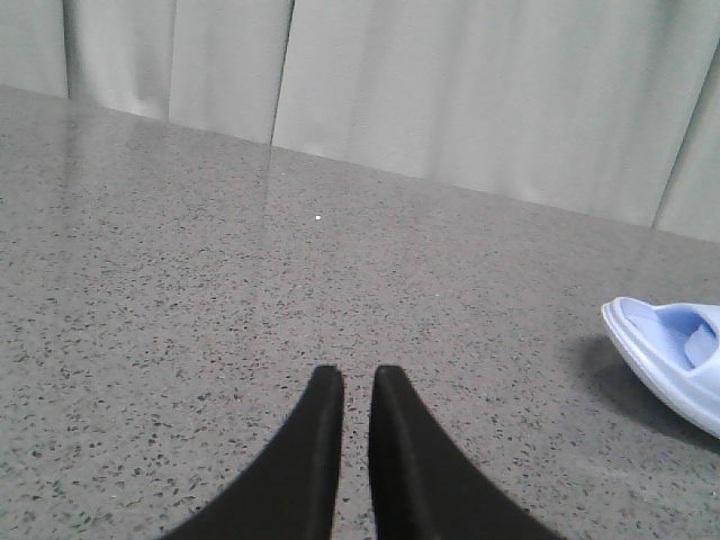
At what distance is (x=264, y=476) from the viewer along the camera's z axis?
7.3 centimetres

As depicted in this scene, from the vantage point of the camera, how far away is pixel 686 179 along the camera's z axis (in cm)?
61.1

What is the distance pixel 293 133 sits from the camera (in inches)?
24.92

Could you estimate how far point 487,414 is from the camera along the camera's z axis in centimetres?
26.5

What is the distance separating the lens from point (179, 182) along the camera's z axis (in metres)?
0.471

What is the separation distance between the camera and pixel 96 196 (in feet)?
1.349

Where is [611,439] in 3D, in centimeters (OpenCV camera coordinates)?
(12.0, 9.1, 26.7)

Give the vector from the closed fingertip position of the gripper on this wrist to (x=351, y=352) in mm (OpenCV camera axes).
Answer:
(-4, 22, 173)

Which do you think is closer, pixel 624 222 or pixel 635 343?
pixel 635 343

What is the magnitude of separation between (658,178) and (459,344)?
1.380ft

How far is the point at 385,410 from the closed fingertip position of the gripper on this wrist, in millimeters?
25

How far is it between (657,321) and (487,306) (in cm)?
10.4

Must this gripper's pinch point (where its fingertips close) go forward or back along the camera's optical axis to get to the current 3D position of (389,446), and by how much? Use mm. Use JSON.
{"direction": "back", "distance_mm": 31}

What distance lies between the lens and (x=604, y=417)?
0.922 ft

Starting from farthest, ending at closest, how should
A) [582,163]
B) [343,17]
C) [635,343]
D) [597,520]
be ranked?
[582,163] > [343,17] > [635,343] > [597,520]

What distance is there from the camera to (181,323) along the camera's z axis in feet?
0.929

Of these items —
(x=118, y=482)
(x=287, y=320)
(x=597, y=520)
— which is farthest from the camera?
(x=287, y=320)

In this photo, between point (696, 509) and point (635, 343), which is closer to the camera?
point (696, 509)

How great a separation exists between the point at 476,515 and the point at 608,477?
211 millimetres

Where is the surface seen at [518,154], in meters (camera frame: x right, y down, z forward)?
(0.176, -0.104, 0.623)

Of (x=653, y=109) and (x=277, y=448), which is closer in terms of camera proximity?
(x=277, y=448)

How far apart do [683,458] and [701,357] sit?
49mm

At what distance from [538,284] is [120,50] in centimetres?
52.3

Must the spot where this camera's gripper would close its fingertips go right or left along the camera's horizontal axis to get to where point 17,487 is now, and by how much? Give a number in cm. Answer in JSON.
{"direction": "left", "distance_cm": 11.1}

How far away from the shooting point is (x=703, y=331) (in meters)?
0.294

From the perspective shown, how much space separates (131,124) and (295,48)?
0.197 m

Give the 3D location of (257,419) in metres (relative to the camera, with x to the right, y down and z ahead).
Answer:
(-0.043, 0.071, 0.232)
